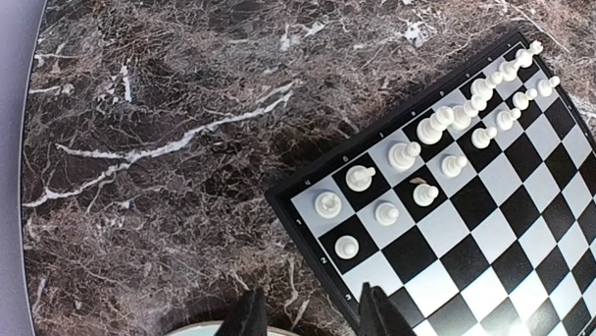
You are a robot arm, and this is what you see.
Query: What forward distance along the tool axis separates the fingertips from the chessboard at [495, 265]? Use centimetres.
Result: It's 8.9 centimetres.
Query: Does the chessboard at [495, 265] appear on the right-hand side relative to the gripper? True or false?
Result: True
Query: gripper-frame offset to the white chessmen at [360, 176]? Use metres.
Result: Go 0.031 metres to the right, 0.025 metres down and 0.112 metres forward.
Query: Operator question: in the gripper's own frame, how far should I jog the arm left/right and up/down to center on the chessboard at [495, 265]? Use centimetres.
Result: The sideways and vertical offset from the gripper's axis to the chessboard at [495, 265] is 14.1 centimetres to the right and 9.7 centimetres down.
